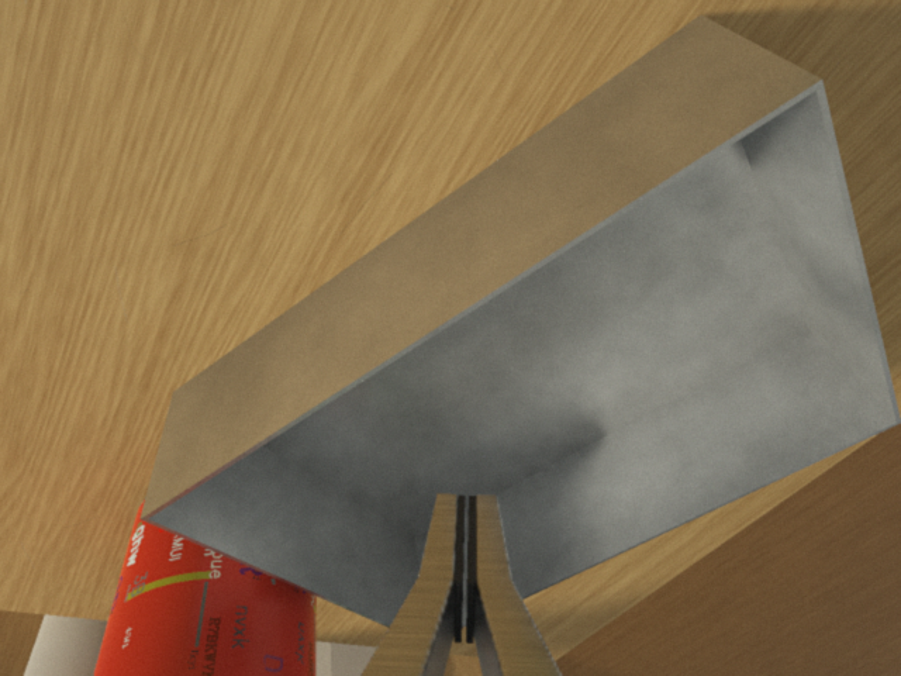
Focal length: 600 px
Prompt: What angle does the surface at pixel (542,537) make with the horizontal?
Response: roughly 90 degrees

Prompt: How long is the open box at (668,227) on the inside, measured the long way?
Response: roughly 19.9cm

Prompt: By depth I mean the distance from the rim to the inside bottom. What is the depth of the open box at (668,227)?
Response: roughly 5.0cm

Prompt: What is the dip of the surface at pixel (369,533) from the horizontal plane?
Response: roughly 90 degrees

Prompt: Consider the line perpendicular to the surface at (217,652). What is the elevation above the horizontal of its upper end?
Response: roughly 0 degrees

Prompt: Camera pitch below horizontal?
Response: roughly 48 degrees

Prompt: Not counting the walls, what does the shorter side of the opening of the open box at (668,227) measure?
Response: roughly 14.0cm

